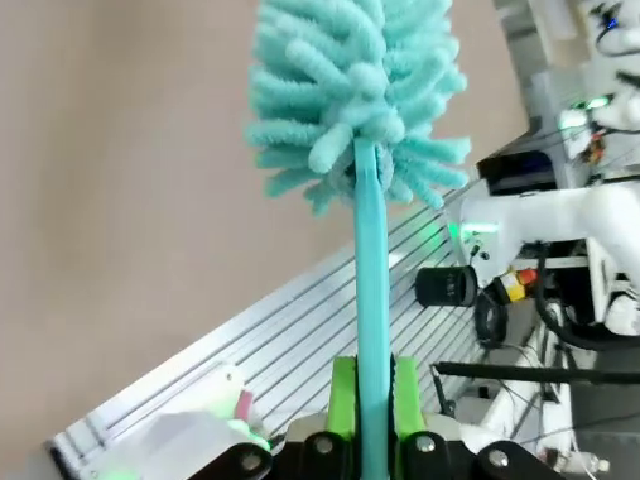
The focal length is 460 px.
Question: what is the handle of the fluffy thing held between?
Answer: the green gripper fingers

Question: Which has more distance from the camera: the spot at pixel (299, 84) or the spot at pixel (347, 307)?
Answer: the spot at pixel (347, 307)

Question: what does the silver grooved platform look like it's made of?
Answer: it looks like it's made of metal.

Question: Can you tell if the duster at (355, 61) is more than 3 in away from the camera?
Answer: yes

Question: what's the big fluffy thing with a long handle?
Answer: a teal duster

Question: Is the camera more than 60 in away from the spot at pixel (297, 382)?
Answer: no

